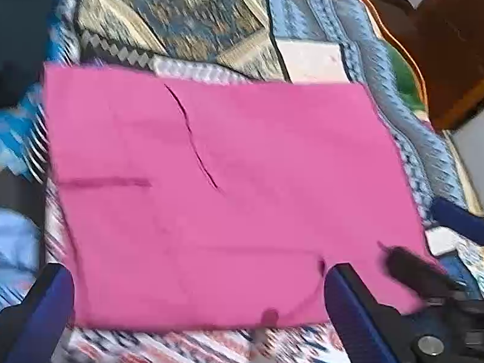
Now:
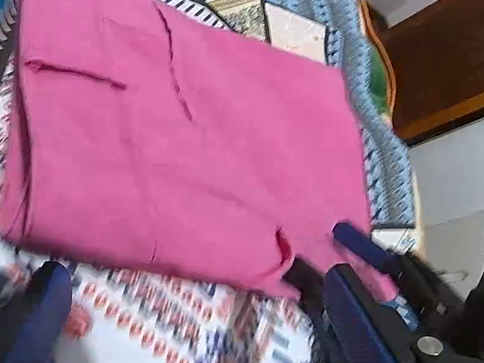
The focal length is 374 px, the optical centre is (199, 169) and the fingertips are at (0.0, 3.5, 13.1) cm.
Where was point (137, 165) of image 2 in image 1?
[172, 244]
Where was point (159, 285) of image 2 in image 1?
[203, 340]
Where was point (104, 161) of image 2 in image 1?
[142, 249]
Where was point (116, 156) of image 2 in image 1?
[152, 242]
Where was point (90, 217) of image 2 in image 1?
[137, 297]
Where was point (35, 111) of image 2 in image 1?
[77, 224]
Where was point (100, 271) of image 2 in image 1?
[153, 336]
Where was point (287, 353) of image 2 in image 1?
out of view
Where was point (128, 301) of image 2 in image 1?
[181, 356]
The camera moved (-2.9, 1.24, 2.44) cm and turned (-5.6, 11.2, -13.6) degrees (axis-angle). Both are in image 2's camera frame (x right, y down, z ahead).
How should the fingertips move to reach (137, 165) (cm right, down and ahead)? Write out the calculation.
Match in image 1: (172, 244)
Lens distortion: small
Corrected for the turn = (172, 244) rotated by (5.6, -11.2, 13.6) degrees = (85, 192)
Parallax in x = 85 - 137 = -52 px
Pixels from centre = 85 - 199 = -114 px
Depth = (focal length · move right - pixels from centre · move ahead) / parallax = (374 · (-2.9) - (-114) · 2.44) / (-52) = (-1084.6 - (-278.16)) / (-52) = -806.44 / (-52) = 15.5 cm
Right of the camera = (x - centre x) · depth / focal length = (137 - 199) · 15.5 / 374 = -2.6 cm
Down from the camera = (y - centre y) · depth / focal length = (165 - 169) · 15.5 / 374 = -0.2 cm
From the fingertips = (right, down, depth) - fingertips = (-2.6, -0.2, 15.5) - (0.0, 3.5, 13.1) = (-2.6, -3.7, 2.4) cm
Is that point where the fingertips would close? no
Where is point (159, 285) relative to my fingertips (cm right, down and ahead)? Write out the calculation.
Match in image 1: (203, 340)
Lens distortion: noticeable, but triangulation still works here
Corrected for the turn = (203, 340) rotated by (5.6, -11.2, 13.6) degrees = (95, 289)
Parallax in x = 95 - 159 = -64 px
Pixels from centre = 95 - 199 = -104 px
Depth = (focal length · move right - pixels from centre · move ahead) / parallax = (374 · (-2.9) - (-104) · 2.44) / (-64) = (-1084.6 - (-253.76)) / (-64) = -830.84 / (-64) = 13.0 cm
Right of the camera ≈ -1.4 cm
Down from the camera ≈ 4.2 cm
From the fingertips = (right, down, depth) - fingertips = (-1.4, 4.2, 13.0) - (0.0, 3.5, 13.1) = (-1.4, 0.7, -0.1) cm
Is that point where the fingertips would close? yes
